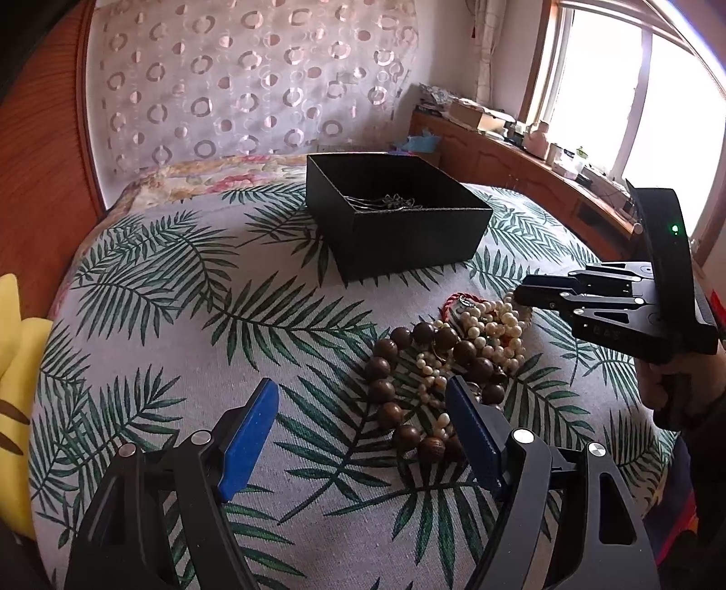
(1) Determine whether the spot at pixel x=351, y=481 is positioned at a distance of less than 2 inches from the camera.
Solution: nope
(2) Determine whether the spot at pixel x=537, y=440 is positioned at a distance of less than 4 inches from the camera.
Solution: yep
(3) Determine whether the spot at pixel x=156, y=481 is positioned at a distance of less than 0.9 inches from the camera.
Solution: nope
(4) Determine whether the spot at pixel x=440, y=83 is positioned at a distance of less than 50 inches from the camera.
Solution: nope
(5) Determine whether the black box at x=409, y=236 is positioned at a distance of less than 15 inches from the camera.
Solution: yep
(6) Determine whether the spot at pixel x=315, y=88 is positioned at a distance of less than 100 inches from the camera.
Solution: yep
